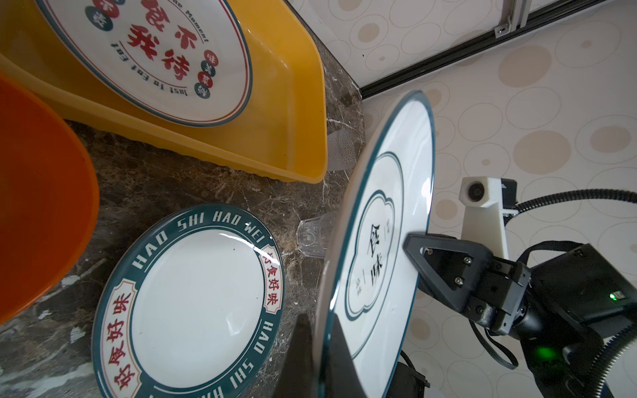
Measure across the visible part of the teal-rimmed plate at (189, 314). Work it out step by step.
Real span ≈ 19.7 cm
Opposite edges: (100, 300), (283, 300)
Span in pixels = 283 - 100 = 183 px
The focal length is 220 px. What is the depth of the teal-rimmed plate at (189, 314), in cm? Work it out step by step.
Depth = focal length · real span / span in pixels = 220 · 19.7 / 183 = 23.7 cm
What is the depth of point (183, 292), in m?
0.225
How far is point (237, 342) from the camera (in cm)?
26.7
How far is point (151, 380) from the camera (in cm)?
19.4
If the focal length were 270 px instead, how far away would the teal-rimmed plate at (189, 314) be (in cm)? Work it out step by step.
Depth = focal length · real span / span in pixels = 270 · 19.7 / 183 = 29.1 cm
